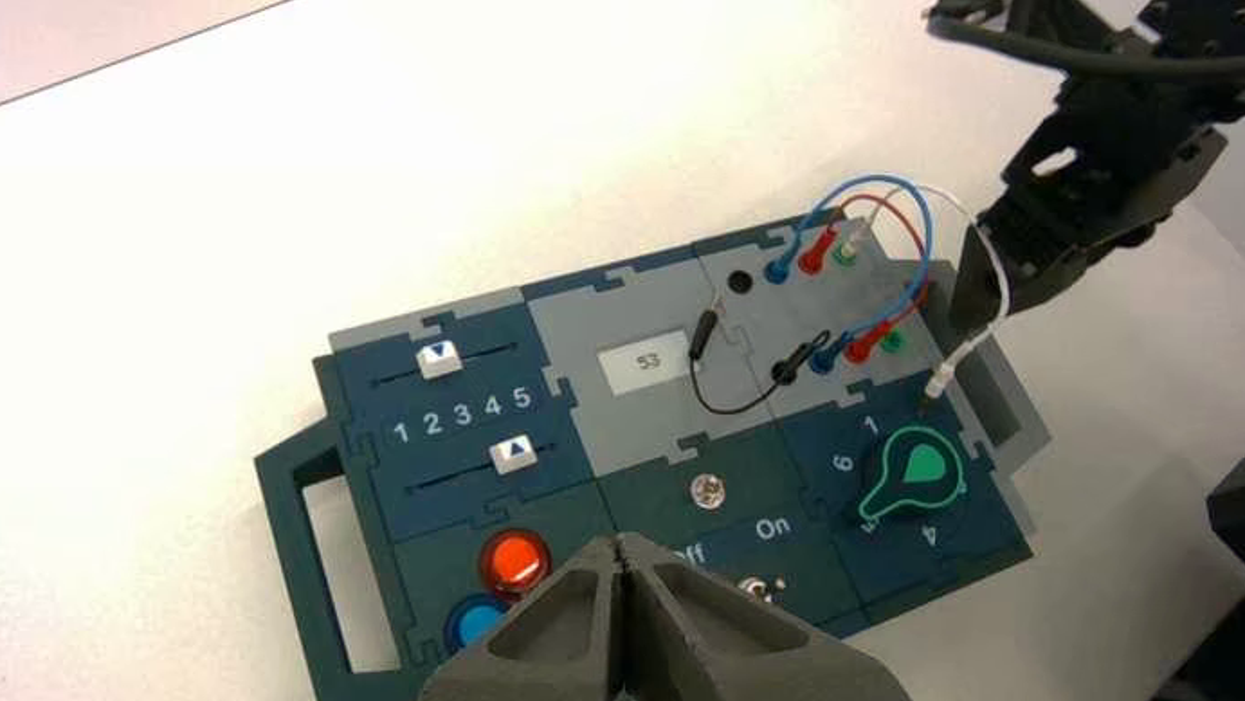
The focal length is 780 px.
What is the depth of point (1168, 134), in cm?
31.6
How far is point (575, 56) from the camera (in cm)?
57.8
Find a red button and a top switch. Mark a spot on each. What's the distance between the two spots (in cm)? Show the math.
Red button: pixel (517, 559), depth ≈ 34.6 cm
Top switch: pixel (436, 357), depth ≈ 37.5 cm
Difference in the image plane ≈ 10.1 cm
Depth difference = 37.5 − 34.6 = 2.9 cm
Straight-line distance = √(difference in the image plane² + depth difference²) = √(10.1² + 2.9²) = 10.5 cm
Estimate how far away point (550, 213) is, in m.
0.526
